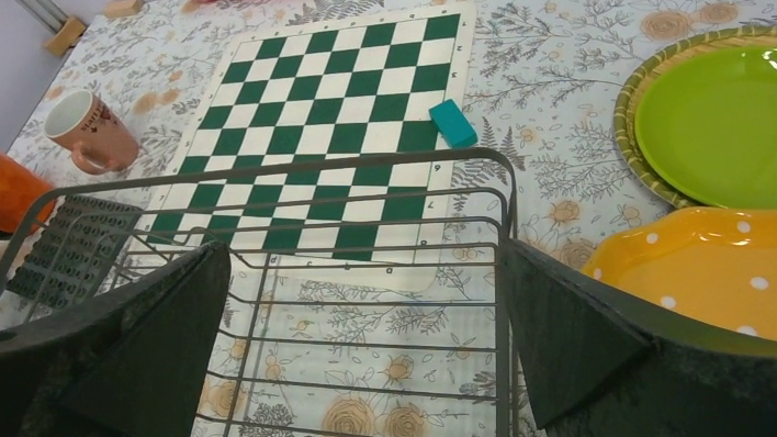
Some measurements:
Q: For the green plate seen at 741,122, what's the left/right correction for the gripper?
A: right by 26.9cm
